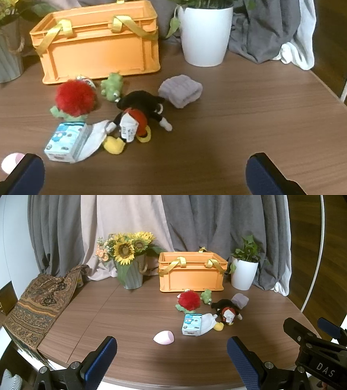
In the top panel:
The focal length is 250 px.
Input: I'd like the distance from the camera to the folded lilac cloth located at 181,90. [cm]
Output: Approximately 44.6 cm.
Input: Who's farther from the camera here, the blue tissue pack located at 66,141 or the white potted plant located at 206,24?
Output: The white potted plant is more distant.
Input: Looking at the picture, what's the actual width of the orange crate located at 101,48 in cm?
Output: I'd put it at 28.0 cm.
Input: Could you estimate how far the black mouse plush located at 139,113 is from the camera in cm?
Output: 36.5 cm.
